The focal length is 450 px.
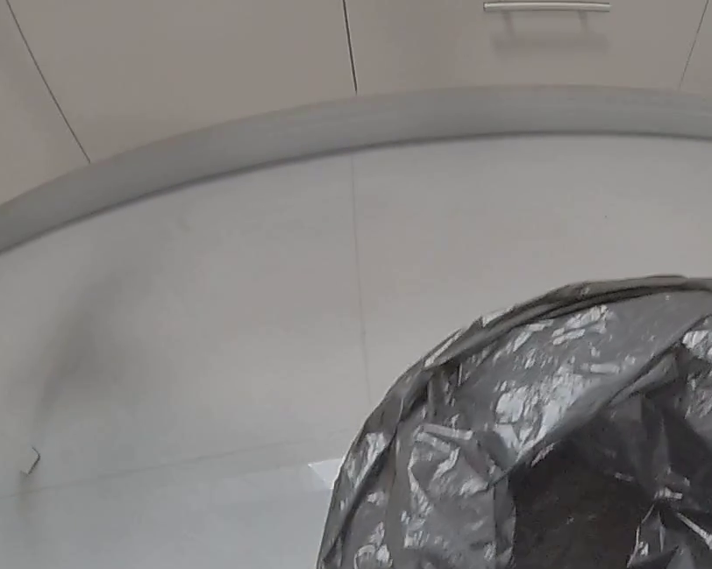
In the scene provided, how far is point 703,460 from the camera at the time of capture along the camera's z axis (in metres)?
0.117

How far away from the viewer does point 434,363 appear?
0.146m

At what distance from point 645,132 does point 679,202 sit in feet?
0.624

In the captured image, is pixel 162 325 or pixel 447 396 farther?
pixel 162 325

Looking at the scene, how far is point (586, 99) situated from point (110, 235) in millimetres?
740

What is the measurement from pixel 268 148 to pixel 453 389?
649mm

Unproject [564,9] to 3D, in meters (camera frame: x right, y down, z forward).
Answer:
(0.220, -0.348, 0.496)

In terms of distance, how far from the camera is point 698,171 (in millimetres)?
599

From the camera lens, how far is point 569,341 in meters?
0.134

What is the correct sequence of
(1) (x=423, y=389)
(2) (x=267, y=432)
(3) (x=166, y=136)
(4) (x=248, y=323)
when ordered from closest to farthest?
(1) (x=423, y=389), (2) (x=267, y=432), (4) (x=248, y=323), (3) (x=166, y=136)

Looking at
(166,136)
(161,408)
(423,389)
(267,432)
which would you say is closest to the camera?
(423,389)

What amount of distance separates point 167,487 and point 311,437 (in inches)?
6.12

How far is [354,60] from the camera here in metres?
0.573

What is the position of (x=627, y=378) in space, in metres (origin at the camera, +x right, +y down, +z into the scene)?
(0.080, 0.025, 0.118)

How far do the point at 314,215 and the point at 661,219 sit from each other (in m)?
0.466

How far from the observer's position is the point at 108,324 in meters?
0.592

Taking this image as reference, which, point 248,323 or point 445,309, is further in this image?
point 248,323

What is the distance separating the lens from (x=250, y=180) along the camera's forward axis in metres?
0.730

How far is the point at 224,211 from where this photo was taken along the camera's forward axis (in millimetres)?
689

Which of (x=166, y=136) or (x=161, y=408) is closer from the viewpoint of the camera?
(x=161, y=408)

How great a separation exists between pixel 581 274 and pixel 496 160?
246mm

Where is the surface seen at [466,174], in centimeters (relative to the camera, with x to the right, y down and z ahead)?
(14.9, -16.1, 64.8)

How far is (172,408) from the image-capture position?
18.88 inches
